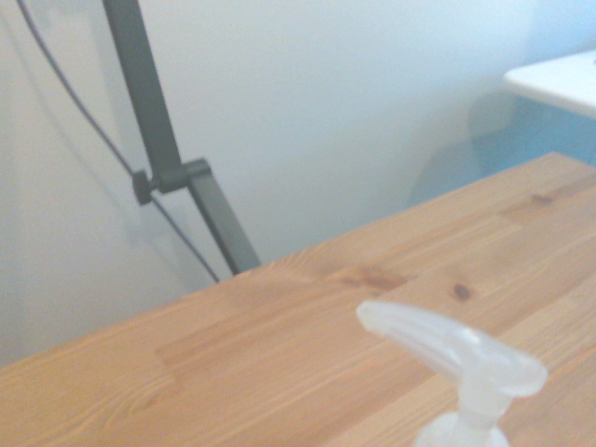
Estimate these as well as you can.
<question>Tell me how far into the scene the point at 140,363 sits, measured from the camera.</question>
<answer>327 mm.</answer>
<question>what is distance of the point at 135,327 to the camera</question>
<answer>349 mm.</answer>
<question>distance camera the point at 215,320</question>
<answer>353 mm.</answer>
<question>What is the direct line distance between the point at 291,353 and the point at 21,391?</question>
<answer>150 mm.</answer>
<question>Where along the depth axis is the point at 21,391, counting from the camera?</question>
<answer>311 mm.</answer>
